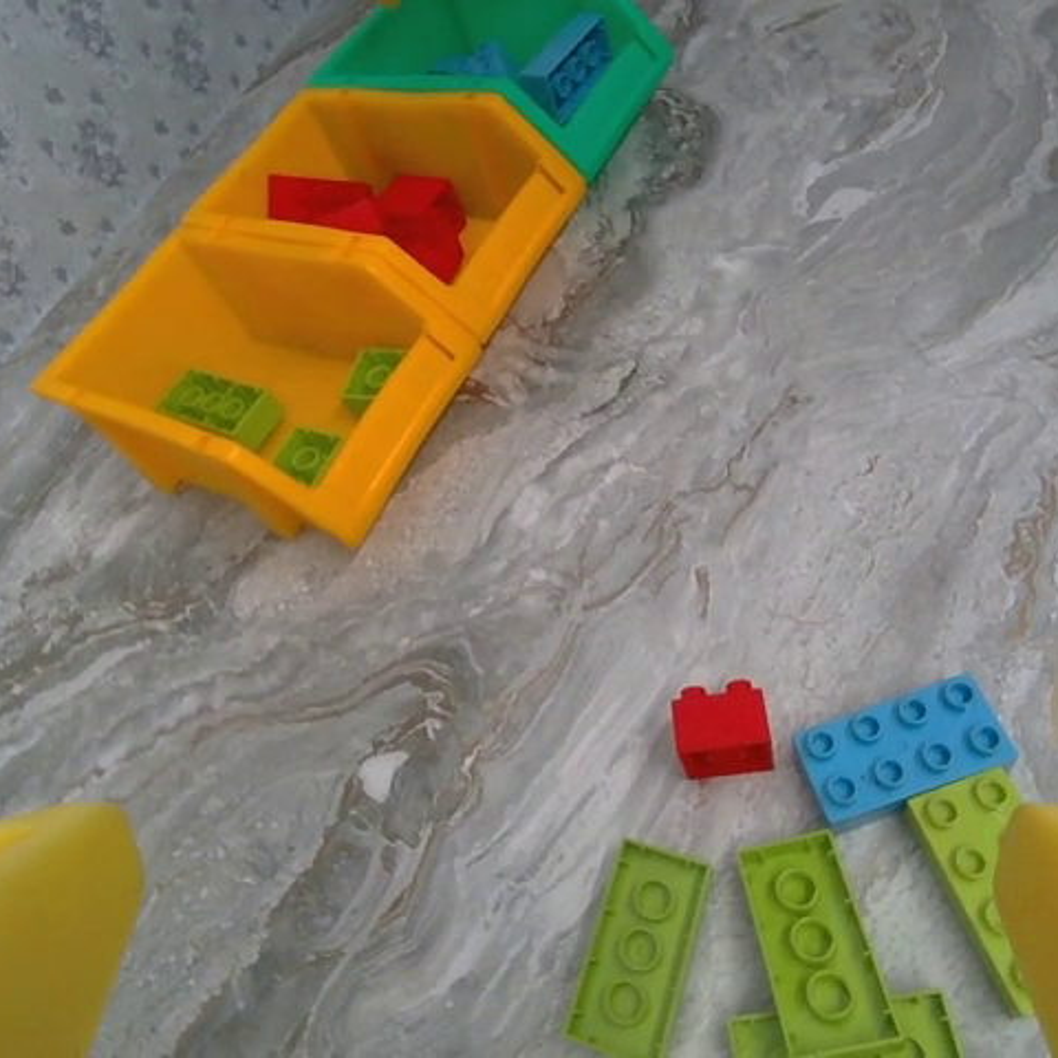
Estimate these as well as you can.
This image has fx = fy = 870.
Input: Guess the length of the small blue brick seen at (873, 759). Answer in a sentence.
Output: At full length, the small blue brick seen at (873, 759) measures close to 6.3 centimeters.
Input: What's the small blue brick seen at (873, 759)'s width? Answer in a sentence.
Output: The estimated width of the small blue brick seen at (873, 759) is 3.1 centimeters.
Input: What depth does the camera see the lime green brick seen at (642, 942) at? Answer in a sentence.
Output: The z-distance from the camera to the lime green brick seen at (642, 942) is 28.0 centimeters.
